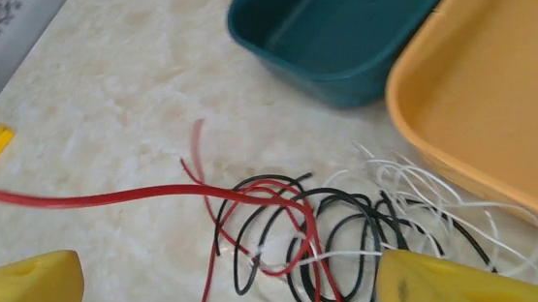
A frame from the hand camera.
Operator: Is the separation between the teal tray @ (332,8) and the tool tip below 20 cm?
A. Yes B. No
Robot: B. No
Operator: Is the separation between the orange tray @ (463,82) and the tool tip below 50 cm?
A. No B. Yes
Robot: B. Yes
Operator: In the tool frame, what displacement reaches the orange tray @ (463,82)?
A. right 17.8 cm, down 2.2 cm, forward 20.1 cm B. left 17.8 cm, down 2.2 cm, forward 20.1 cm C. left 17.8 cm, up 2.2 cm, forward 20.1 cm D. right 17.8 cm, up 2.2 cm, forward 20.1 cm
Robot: A. right 17.8 cm, down 2.2 cm, forward 20.1 cm
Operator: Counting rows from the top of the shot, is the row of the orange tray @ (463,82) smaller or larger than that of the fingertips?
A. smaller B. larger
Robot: A. smaller
